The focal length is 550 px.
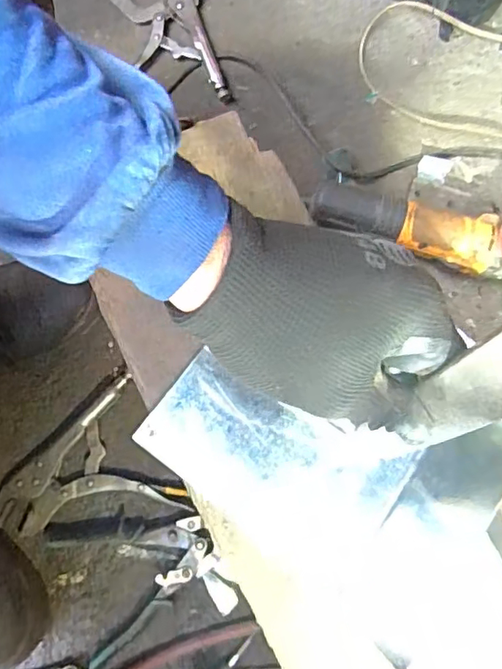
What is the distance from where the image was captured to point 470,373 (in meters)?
0.24

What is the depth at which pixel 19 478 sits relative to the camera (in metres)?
0.61

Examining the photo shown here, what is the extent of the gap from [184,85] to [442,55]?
1.174 feet

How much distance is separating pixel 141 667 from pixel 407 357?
51.1 centimetres

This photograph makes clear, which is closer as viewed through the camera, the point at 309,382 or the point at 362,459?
the point at 309,382

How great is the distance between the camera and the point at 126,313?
14.31 inches

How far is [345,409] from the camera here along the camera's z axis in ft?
0.82

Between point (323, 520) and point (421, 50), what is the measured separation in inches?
26.10

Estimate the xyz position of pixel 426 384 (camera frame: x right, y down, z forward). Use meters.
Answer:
(0.082, 0.022, 0.271)

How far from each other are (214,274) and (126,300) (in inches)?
6.31

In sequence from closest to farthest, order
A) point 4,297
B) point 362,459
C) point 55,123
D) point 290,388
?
point 55,123 → point 290,388 → point 362,459 → point 4,297

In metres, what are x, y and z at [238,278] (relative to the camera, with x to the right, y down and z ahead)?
(-0.006, -0.024, 0.219)

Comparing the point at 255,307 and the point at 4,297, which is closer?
the point at 255,307

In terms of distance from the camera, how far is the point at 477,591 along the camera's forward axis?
0.36 metres

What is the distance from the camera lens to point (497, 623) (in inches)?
14.12

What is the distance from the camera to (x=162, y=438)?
13.67 inches

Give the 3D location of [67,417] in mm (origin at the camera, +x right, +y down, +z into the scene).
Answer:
(-213, 93, 626)

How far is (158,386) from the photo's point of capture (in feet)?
1.19

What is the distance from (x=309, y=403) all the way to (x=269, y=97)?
0.59m

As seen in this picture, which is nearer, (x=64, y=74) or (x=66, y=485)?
(x=64, y=74)

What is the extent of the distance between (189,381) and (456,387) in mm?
160

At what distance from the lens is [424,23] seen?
734 millimetres

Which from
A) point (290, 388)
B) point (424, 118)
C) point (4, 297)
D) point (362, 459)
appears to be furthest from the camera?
point (424, 118)
